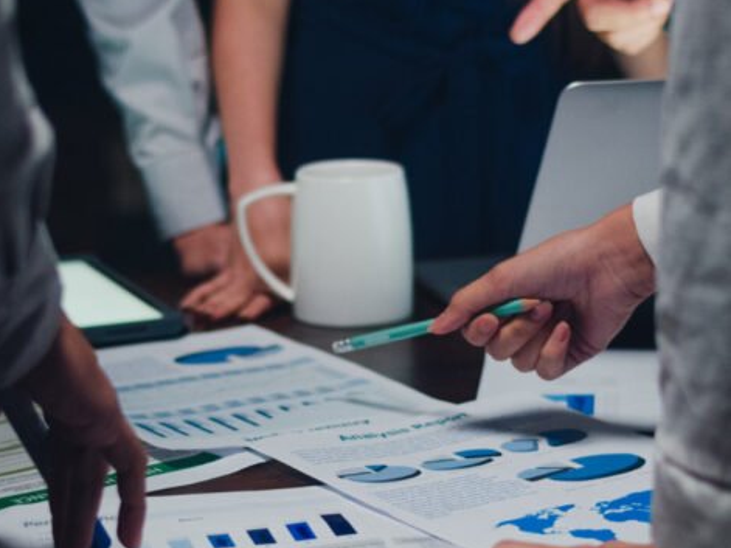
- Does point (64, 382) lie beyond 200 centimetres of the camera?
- no
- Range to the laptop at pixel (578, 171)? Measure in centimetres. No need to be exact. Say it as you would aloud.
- one hundred thirty-two centimetres
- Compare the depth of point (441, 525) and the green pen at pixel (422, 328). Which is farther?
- the green pen at pixel (422, 328)
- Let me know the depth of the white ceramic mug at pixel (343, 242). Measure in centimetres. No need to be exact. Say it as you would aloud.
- one hundred forty-two centimetres
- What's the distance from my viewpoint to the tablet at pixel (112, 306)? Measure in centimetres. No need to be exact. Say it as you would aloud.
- one hundred forty-seven centimetres
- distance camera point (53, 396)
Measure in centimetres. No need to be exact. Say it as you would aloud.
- ninety-six centimetres
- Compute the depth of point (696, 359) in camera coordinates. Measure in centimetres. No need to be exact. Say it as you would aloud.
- ninety centimetres
